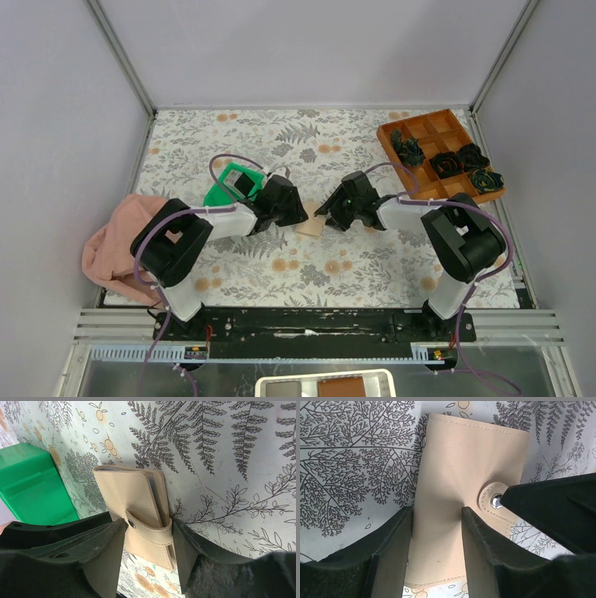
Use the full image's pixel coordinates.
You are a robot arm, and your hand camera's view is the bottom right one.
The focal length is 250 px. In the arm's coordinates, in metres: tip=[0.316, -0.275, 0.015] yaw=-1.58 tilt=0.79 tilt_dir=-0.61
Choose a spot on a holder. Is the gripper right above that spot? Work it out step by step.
Holder: at (465, 459)
Where the gripper would land: (436, 510)
Offset right in the image ≈ 0.014 m
Offset up in the image ≈ 0.031 m
Image right, in the arm's axes = (cos(yaw), sin(yaw)) = (cos(-1.58), sin(-1.58)) = (-0.009, -1.000)
Image up, in the arm's axes = (-sin(yaw), cos(yaw)) = (1.000, -0.009)
Move = offset right × image right + offset up × image up = 0.014 × (-0.009, -1.000) + 0.031 × (1.000, -0.009) = (0.031, -0.014) m
New position = tip + move = (0.316, -0.275) + (0.031, -0.014) = (0.347, -0.289) m
Distance to move = √(0.031² + (-0.014)²) = 0.034 m
Lined up (within 0.02 m)? 0.034 ≥ 0.02, so no
